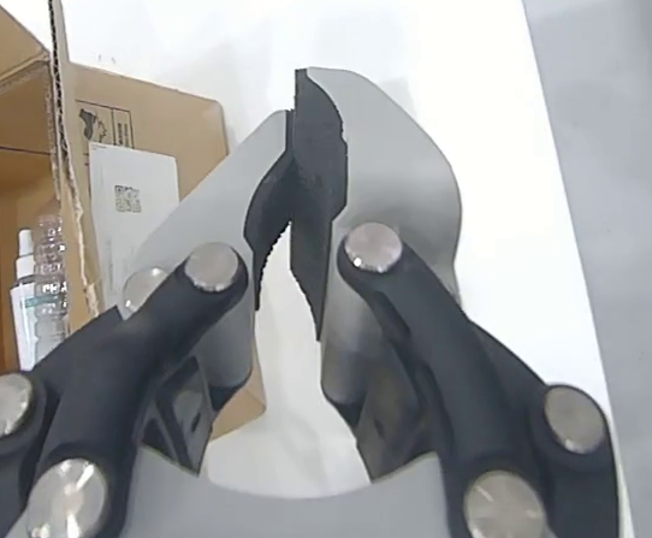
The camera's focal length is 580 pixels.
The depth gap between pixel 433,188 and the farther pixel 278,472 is 35.2 cm.
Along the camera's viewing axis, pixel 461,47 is 35.4 cm out.
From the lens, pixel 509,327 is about 36.2 cm away.
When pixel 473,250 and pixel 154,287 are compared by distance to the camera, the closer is pixel 154,287.
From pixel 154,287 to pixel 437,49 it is 32.5 cm.
